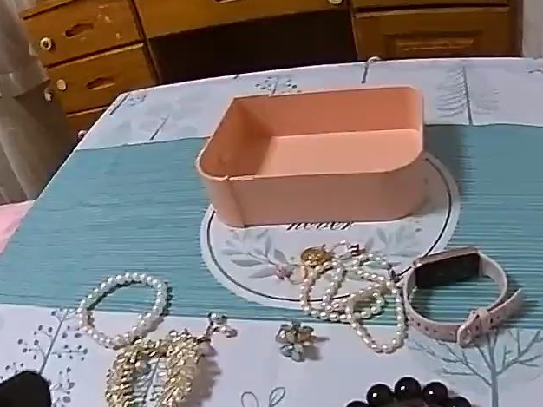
From the lens, the watch is about 333 mm away.
The pink box has a depth from the camera of 462 mm.
Width-wise, the pink box comes in at 191 mm.
